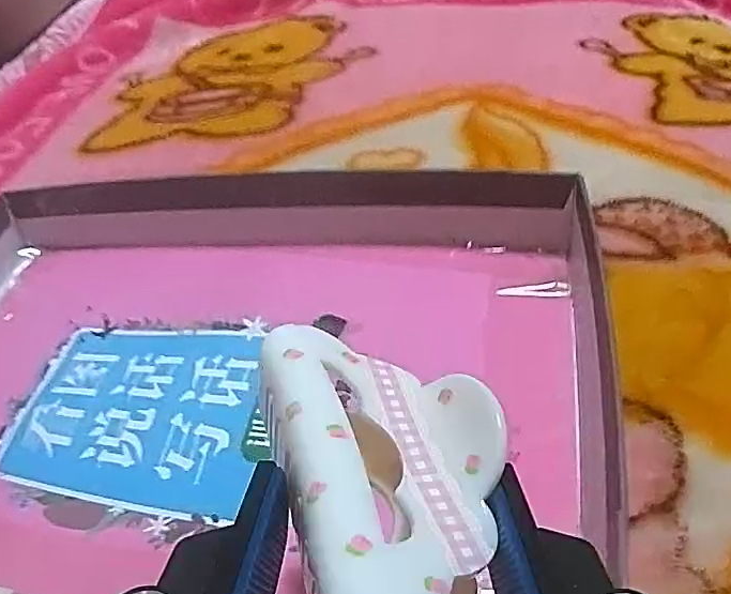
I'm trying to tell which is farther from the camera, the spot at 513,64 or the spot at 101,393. spot at 513,64
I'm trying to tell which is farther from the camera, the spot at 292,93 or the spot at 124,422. spot at 292,93
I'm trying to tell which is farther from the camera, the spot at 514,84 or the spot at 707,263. spot at 514,84
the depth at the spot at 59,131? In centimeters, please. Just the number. 46.0
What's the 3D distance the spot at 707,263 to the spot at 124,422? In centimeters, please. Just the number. 25.4
